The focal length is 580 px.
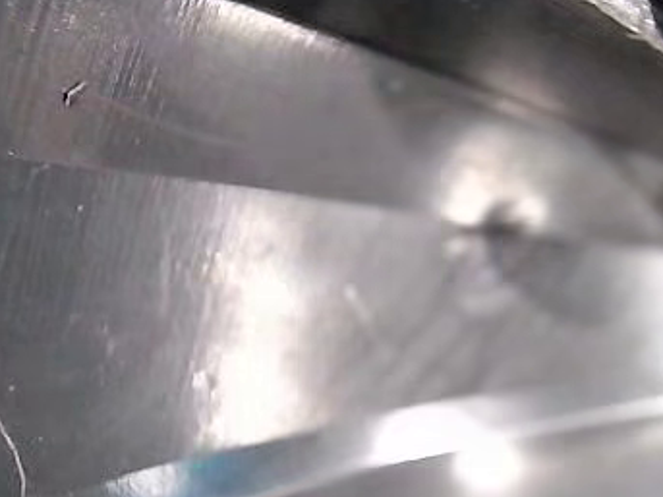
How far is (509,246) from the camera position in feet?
0.239

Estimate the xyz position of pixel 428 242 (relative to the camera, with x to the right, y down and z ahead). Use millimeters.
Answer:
(11, -1, 69)

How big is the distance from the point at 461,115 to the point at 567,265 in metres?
0.027

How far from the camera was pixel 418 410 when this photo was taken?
0.239 feet

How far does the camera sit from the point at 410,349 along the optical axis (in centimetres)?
7.1

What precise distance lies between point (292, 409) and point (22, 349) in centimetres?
2.6

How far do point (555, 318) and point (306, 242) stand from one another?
37 millimetres

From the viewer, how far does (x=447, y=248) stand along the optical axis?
0.070 meters

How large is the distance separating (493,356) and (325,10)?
4.5 cm

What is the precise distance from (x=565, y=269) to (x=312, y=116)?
0.040 metres

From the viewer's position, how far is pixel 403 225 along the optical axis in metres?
0.067

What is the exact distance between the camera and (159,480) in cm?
6.5

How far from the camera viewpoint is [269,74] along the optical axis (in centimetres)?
5.8

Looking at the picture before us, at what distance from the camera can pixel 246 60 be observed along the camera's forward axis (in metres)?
0.057

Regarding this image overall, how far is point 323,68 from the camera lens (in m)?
0.059

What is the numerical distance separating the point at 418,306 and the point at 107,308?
0.106ft

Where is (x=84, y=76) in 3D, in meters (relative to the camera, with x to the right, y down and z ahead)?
(-0.018, -0.013, 0.054)

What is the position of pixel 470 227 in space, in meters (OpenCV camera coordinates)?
(0.017, -0.003, 0.070)
